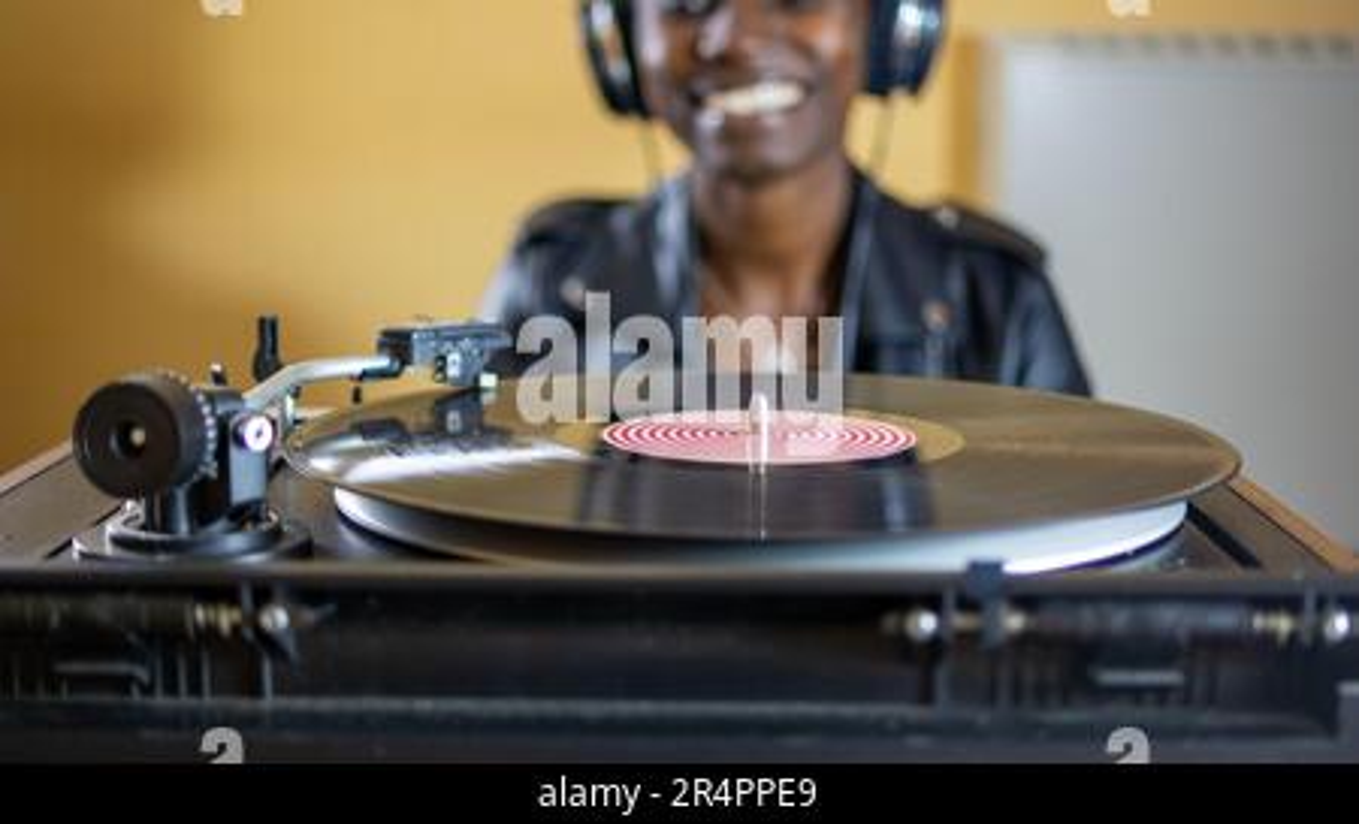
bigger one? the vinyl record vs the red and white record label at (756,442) the vinyl record
